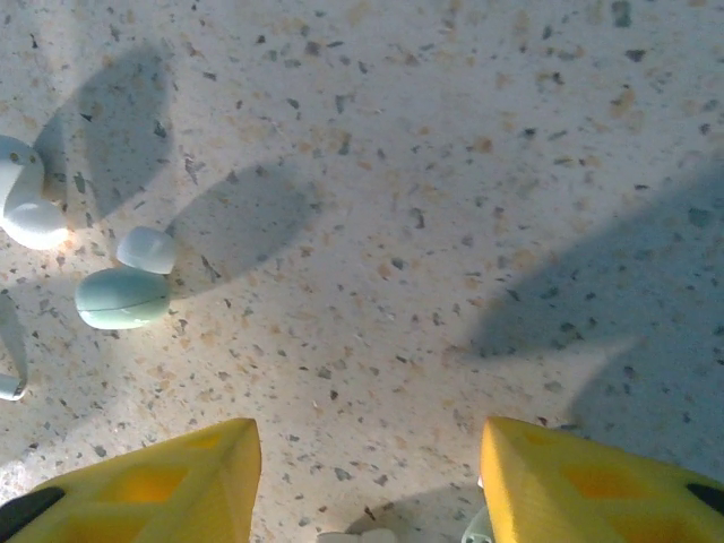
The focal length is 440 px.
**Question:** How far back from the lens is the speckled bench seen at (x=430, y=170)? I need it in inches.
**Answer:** 3.6

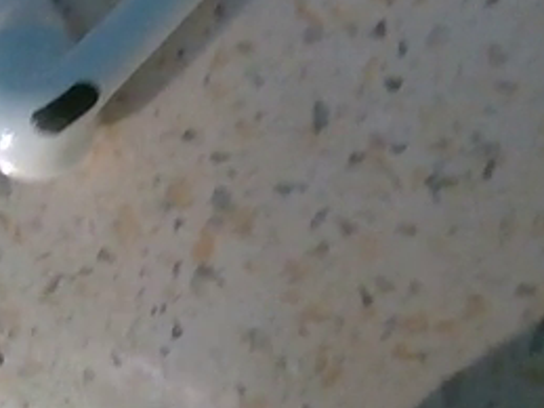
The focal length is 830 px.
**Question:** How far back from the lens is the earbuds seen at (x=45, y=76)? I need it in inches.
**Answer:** 3.5

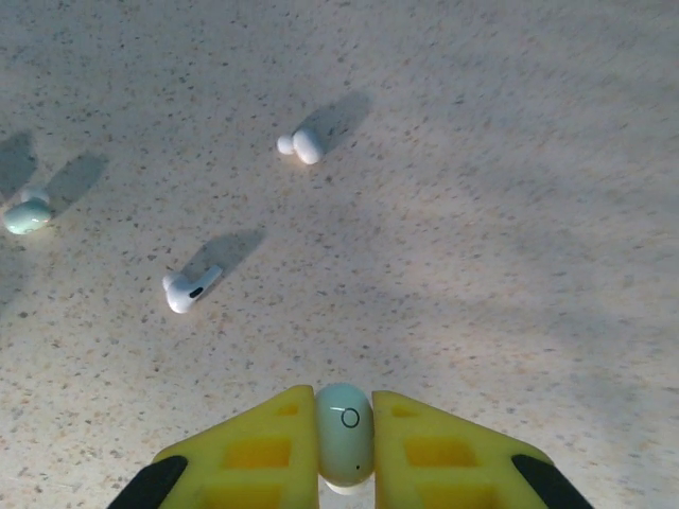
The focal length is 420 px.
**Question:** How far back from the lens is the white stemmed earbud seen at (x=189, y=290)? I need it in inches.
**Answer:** 8.4

